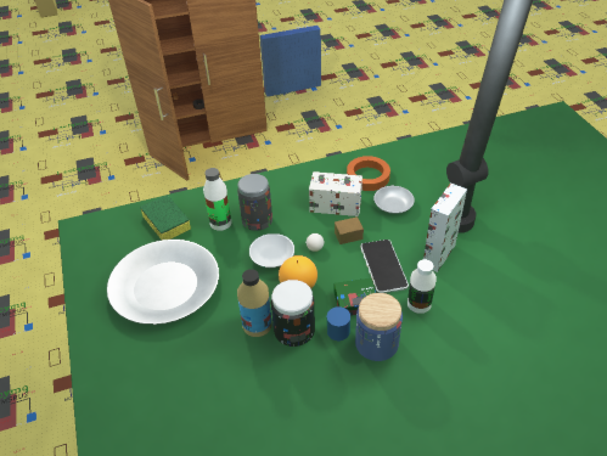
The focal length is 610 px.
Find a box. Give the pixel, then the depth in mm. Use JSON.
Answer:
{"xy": [444, 225], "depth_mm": 1207}

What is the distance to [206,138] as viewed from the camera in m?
2.828

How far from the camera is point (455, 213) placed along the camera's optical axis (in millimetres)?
1232

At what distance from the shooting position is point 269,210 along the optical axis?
4.557 feet

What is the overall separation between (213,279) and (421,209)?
1.712ft

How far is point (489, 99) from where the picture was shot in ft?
3.696

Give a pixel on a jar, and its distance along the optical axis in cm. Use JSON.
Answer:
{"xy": [254, 202], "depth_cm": 134.4}

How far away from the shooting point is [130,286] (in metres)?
1.301

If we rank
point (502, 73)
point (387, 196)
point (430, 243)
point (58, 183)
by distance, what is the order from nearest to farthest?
point (502, 73)
point (430, 243)
point (387, 196)
point (58, 183)

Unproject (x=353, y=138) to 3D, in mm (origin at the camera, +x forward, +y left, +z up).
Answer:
(2815, -233, 420)

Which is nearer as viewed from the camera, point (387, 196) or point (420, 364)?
point (420, 364)

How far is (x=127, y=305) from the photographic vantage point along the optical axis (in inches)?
49.45

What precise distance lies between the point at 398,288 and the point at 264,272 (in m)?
0.291

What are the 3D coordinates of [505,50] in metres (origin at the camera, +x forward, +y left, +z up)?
(1.045, -0.355, 0.312)

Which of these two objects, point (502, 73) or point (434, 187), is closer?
point (502, 73)

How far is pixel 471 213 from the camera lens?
138.3 centimetres

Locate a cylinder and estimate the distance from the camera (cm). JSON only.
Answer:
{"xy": [338, 324], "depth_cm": 116.1}

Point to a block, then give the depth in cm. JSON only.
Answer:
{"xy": [348, 230], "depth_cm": 135.7}

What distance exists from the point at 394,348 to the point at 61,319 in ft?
4.638

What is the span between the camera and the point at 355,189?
4.574 ft

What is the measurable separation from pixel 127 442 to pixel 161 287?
33.8cm
